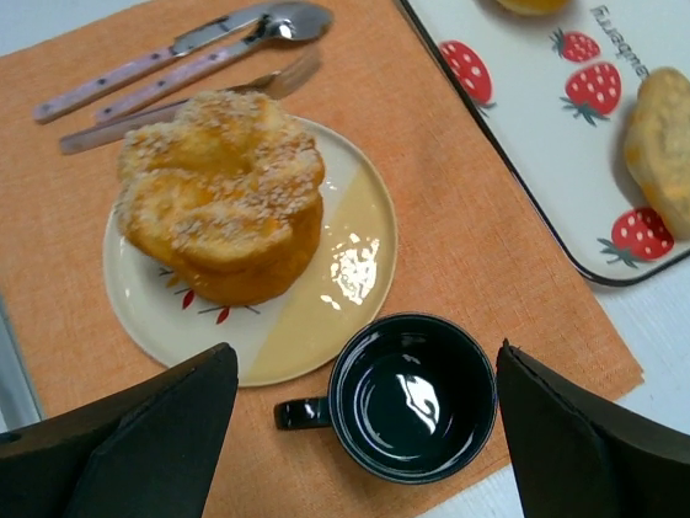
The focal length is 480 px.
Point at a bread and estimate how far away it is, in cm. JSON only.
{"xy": [220, 202], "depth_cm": 26.7}
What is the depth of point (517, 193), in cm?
35.4
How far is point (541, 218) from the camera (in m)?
0.355
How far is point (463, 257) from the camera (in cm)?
35.0
